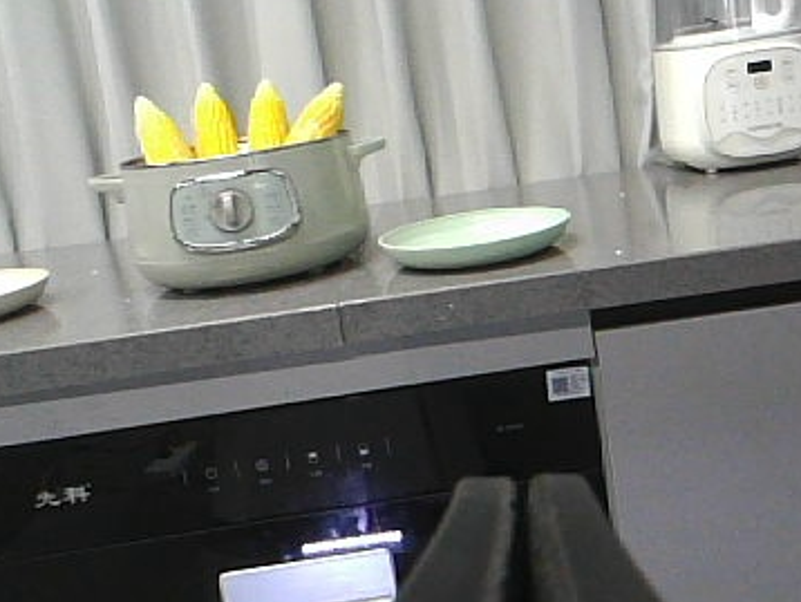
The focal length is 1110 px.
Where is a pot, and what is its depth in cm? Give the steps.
Location: (251, 215)
Endpoints: (128, 229), (363, 197)
Size in the image = √((363 - 128)² + (229 - 197)²) = 237 px
Actual size ≈ 23.5 cm
Distance = focal length · actual size / size in the image = 1110 · 23.5 / 237 = 110.1 cm
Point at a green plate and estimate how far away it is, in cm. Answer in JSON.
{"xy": [540, 224], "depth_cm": 115.4}
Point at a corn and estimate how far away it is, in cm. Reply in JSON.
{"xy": [162, 142], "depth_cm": 117.7}
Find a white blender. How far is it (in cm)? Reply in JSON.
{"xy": [734, 48], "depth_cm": 139.4}
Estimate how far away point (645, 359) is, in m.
1.03
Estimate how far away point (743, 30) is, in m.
1.43
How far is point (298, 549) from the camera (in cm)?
106.2
